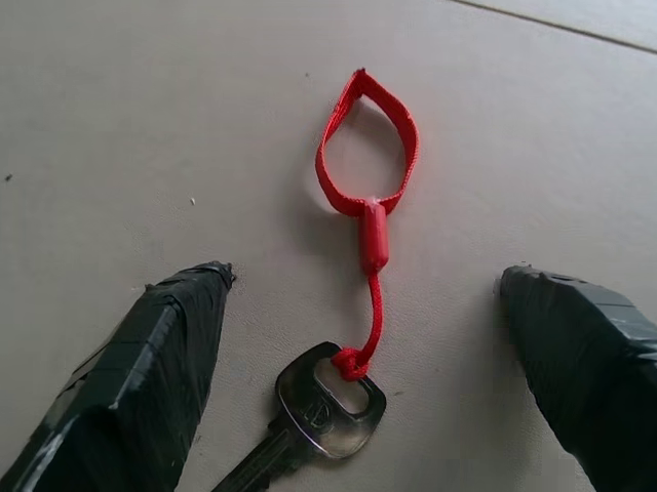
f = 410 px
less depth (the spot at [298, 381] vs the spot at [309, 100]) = the spot at [298, 381]
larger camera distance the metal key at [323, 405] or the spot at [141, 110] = the spot at [141, 110]
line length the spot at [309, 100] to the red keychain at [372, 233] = 5.3 centimetres
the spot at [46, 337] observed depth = 9.8 centimetres
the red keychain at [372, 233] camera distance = 10.1 centimetres
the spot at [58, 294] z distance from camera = 10.4 centimetres
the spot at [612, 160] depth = 12.0 centimetres
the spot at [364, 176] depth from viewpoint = 11.7 centimetres
